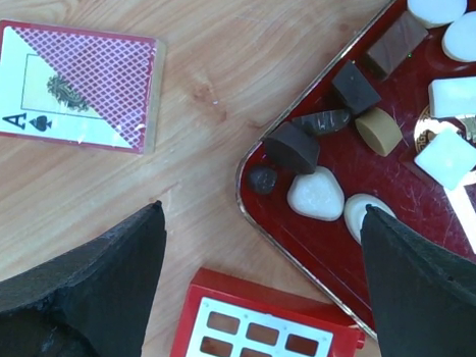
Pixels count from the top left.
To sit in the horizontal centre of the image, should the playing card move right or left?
Right
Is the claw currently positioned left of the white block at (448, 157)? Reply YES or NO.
YES
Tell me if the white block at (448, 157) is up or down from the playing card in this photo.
Down
